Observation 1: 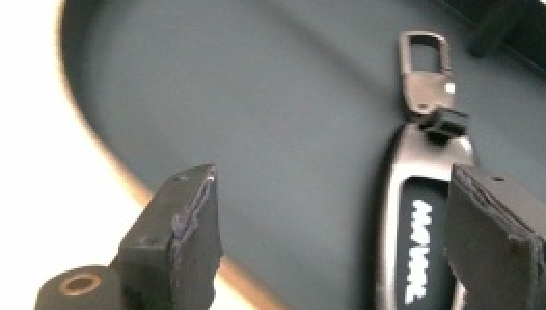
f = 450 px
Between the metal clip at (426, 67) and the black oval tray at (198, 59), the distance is 4.0 in.
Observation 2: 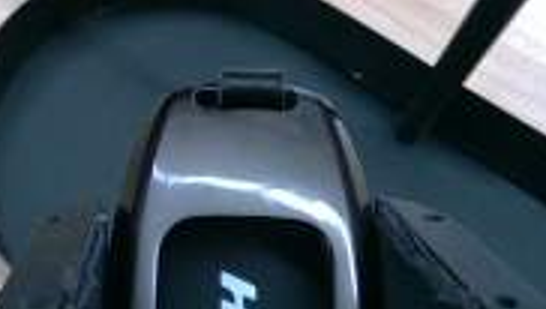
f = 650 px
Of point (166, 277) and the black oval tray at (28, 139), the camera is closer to point (166, 277).
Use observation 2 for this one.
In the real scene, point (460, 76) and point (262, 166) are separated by 6.0 in, point to point.
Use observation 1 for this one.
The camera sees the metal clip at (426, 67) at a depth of 7.8 in.
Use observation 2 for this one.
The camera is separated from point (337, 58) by 11.3 in.
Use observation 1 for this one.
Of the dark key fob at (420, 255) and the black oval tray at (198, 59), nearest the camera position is the dark key fob.
